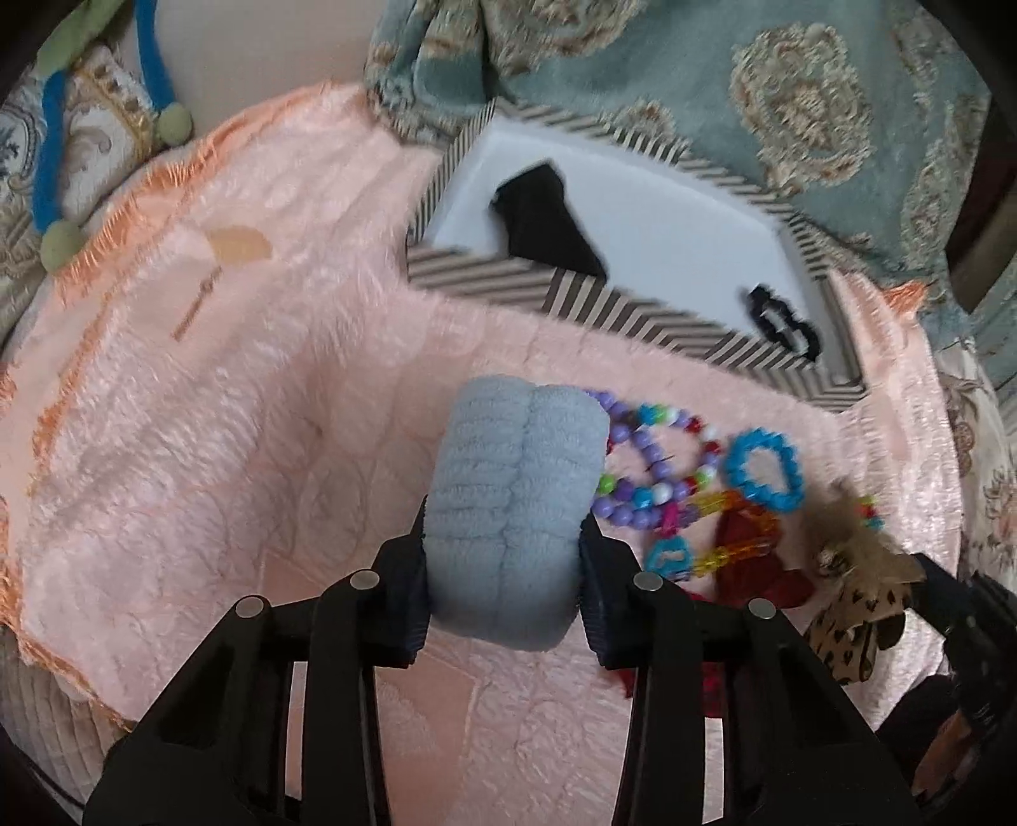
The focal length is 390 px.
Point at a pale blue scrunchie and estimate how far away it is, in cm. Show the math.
Location: (520, 457)
Edge pixels: (428, 496), (580, 524)
Apparent size = sqrt((580 - 428)^2 + (524 - 496)^2) = 155 px
Actual size ≈ 4.0 cm
Distance from the camera = focal length * actual size / apparent size = 390 * 4.0 / 155 = 10.1 cm
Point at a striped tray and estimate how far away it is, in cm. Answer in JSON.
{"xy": [538, 288], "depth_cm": 19.2}
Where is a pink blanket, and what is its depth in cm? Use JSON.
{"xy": [227, 397], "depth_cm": 12.9}
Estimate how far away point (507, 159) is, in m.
0.28
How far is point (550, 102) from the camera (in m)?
0.30
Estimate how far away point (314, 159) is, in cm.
25.2
